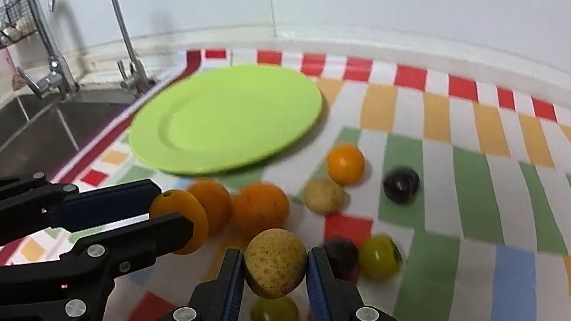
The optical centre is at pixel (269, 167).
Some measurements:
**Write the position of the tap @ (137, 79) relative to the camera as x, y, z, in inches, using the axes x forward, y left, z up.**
[17.7, 9.0, 6.2]

